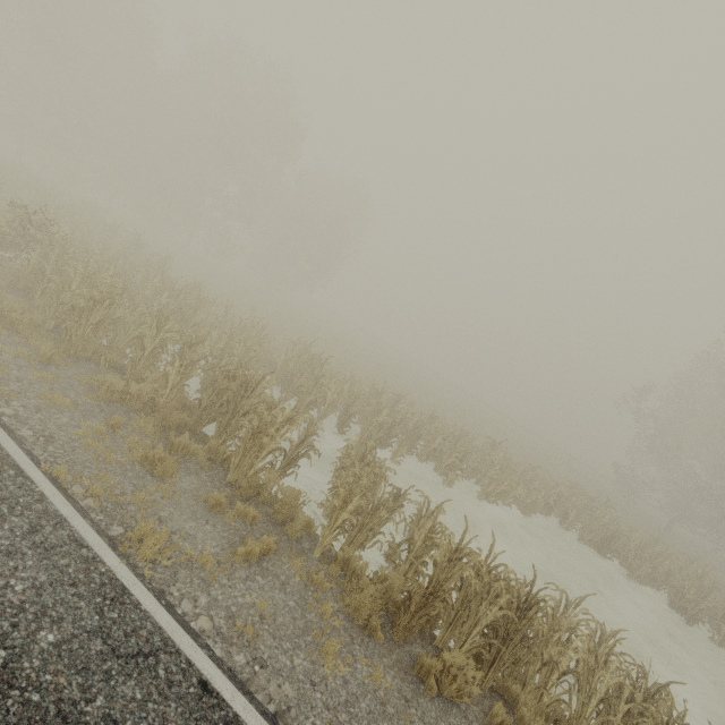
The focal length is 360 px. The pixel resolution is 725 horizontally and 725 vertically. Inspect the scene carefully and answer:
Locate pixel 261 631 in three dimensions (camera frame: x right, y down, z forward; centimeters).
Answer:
(-131, 348, 469)

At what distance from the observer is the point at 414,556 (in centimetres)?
681

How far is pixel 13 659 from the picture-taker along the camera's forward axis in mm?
3082

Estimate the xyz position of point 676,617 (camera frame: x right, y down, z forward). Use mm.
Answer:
(13082, 10631, 15086)

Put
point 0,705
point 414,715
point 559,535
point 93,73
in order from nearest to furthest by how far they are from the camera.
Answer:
point 0,705
point 414,715
point 559,535
point 93,73

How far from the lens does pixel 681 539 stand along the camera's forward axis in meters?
29.1

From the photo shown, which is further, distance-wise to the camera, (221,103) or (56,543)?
(221,103)

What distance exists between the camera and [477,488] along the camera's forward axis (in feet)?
53.9

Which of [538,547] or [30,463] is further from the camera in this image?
[538,547]

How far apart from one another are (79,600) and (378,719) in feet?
12.2

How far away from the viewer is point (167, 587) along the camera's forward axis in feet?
14.9

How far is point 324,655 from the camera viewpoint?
4840 mm

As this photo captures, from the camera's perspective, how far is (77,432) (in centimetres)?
623

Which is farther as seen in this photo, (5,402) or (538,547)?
(538,547)

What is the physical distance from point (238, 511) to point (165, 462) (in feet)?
4.91

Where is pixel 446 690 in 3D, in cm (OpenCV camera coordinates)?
(120, 467, 516)

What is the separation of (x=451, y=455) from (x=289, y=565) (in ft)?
33.3

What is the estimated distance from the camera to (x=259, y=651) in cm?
444

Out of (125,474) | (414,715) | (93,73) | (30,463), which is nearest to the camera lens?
(414,715)

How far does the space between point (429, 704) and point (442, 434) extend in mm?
11185

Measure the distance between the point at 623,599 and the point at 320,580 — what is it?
1532 cm

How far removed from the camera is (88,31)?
2703 cm
